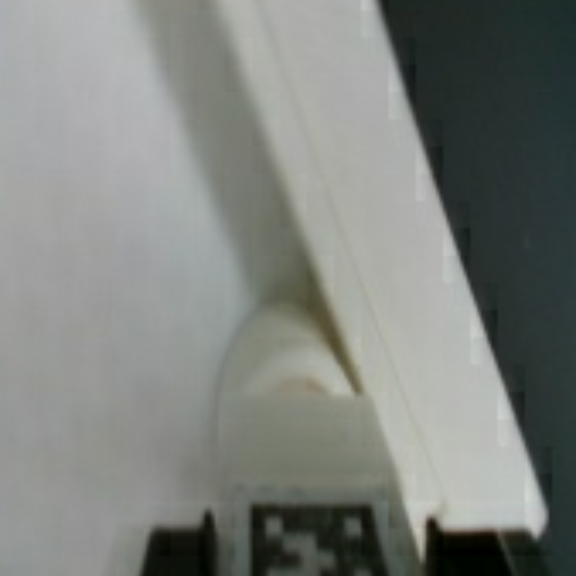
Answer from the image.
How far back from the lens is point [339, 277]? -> 11.8 cm.
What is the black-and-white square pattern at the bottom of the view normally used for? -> Visual tracking or identification
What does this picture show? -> It is a close-up from your gripper's camera of a pale surface with a straight white raised edge running diagonally, next to a dark area.
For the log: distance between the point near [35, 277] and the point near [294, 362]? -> 6.4 cm.
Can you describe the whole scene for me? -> A plain, pale surface fills the left side, bordered by a white strip that slants down to the right, with a dark area beyond it. At the bottom, a pale part with a rounded end sits beside the strip, and a black-and-white square marker is partly visible between dark gripper parts.
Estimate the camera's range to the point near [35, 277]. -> 13.0 cm.
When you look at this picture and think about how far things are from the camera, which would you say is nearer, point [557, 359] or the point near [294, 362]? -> The point near [294, 362].
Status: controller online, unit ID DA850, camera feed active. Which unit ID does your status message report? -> DA850
